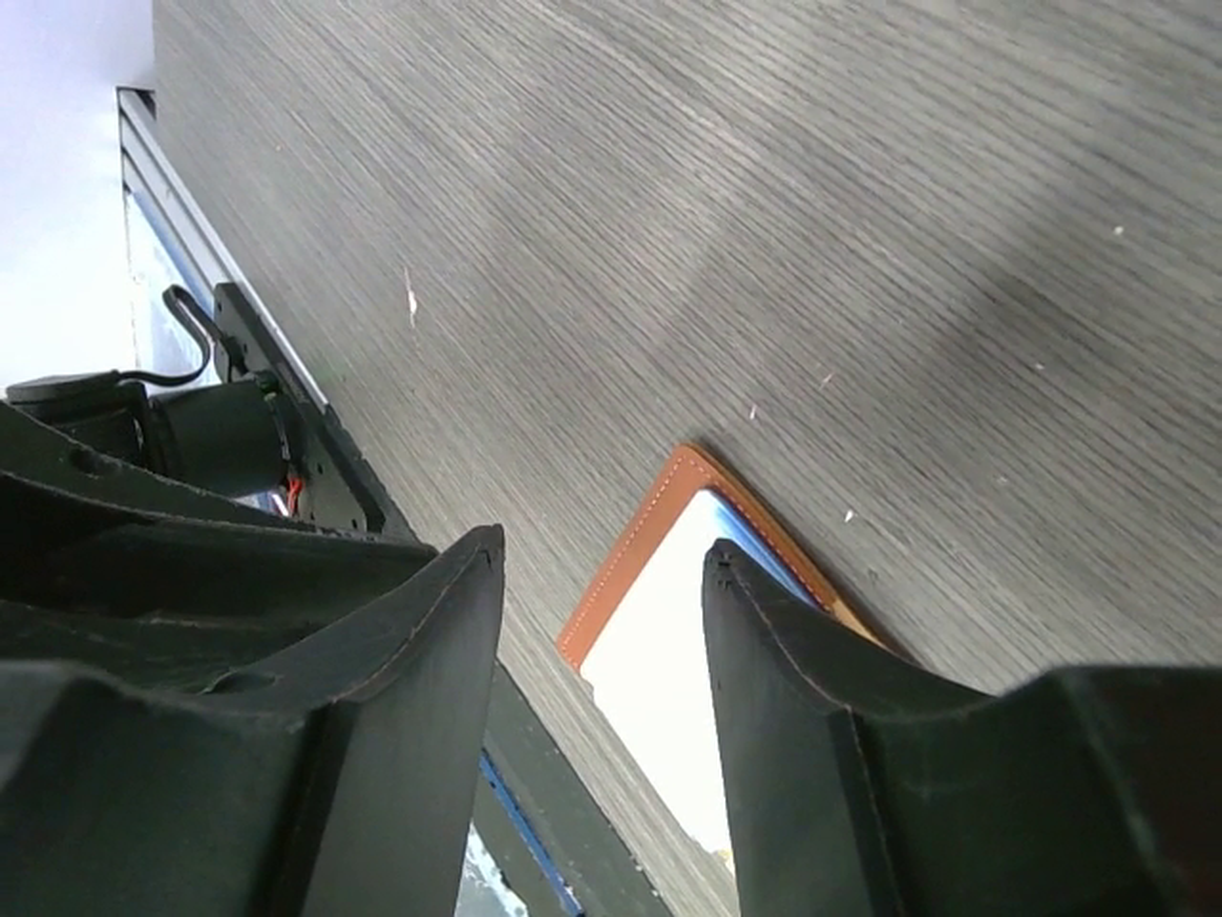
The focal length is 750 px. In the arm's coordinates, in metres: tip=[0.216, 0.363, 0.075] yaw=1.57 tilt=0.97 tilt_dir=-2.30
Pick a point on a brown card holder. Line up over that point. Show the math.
Brown card holder: pixel (690, 472)
Going straight down, the gripper lands at: (773, 486)
Error right in the picture ≈ -0.023 m
Error up in the picture ≈ -0.001 m
Picture right, in the arm's axes = (cos(yaw), sin(yaw)) = (cos(1.57), sin(1.57)) = (0.001, 1.000)
Picture up, in the arm's axes = (-sin(yaw), cos(yaw)) = (-1.000, 0.001)
Move = error right × picture right + error up × picture up = -0.023 × (0.001, 1.000) + (-0.001) × (-1.000, 0.001) = (0.001, -0.023) m
New position = tip + move = (0.216, 0.363) + (0.001, -0.023) = (0.217, 0.340) m
Length of the move = √(0.001² + (-0.023)²) = 0.023 m
Already lined up (within 0.02 m)? 0.023 ≥ 0.02, so no
